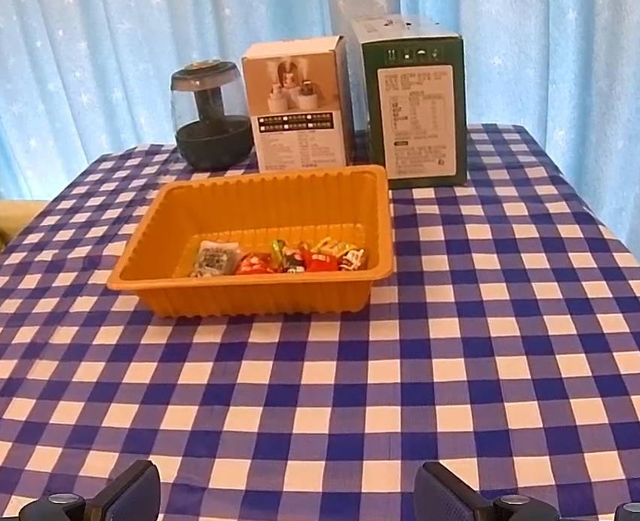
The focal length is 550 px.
Q: Along the viewing direction, how far away is the surface at (64, 392)?
A: Maybe 48.7 centimeters.
Q: What's the straight distance from the surface at (99, 251) over to the surface at (320, 186)?
A: Roughly 30.1 centimeters in a straight line.
Q: Work out how far the surface at (539, 100) is from the camera's viewpoint.
A: Its depth is about 93.3 centimeters.
Q: Relative to the surface at (320, 186), how far back does the surface at (522, 131) sit?
A: 26.6 centimeters behind.
Q: the depth at the surface at (635, 56)?
A: That's 83.4 centimeters.
Q: Work out how far the surface at (351, 174) is from the camera's viewpoint.
A: Its depth is about 65.5 centimeters.
